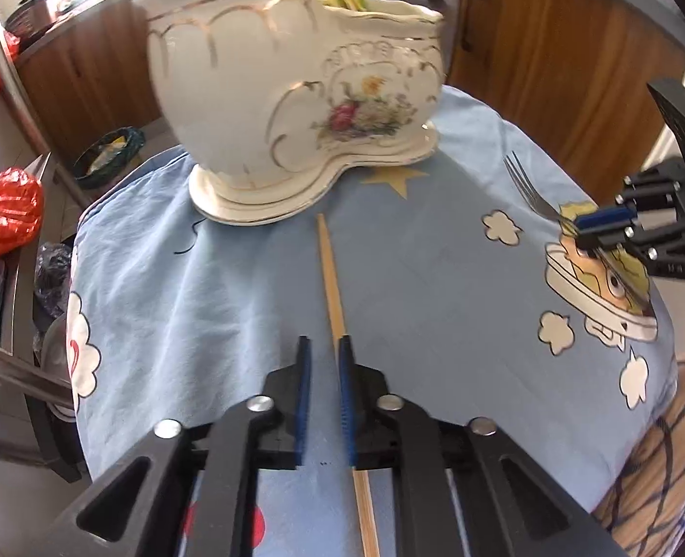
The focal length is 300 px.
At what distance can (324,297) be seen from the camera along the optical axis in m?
0.154

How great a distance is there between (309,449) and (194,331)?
0.080 meters

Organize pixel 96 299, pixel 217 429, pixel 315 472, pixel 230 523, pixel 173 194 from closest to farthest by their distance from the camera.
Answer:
pixel 230 523 < pixel 217 429 < pixel 315 472 < pixel 96 299 < pixel 173 194

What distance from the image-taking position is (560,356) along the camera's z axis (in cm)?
13.7

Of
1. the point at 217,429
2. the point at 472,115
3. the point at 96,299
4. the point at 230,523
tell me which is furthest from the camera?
the point at 472,115

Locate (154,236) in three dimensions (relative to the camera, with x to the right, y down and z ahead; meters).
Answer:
(-0.120, -0.027, 0.164)

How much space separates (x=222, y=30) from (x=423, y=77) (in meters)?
0.109

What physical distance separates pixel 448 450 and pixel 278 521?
87mm

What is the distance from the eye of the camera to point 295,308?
0.149 metres

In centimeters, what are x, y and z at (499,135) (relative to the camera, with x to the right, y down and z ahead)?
(15.7, -13.9, 24.1)

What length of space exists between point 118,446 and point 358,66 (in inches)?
9.00

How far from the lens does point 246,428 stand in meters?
0.066

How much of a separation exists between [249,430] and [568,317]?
0.189 metres

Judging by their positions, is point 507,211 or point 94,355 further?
point 507,211

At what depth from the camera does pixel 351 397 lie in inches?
3.41

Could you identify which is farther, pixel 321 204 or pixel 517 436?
pixel 321 204

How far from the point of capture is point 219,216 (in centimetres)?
15.7

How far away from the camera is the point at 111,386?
0.120 metres

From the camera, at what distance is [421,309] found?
15.3 cm

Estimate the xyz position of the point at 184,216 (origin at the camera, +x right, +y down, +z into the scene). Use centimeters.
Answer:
(-10.3, -4.1, 17.4)

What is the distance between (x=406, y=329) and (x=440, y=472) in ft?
0.313

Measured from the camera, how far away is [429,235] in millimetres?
179

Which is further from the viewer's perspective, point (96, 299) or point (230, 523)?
point (96, 299)
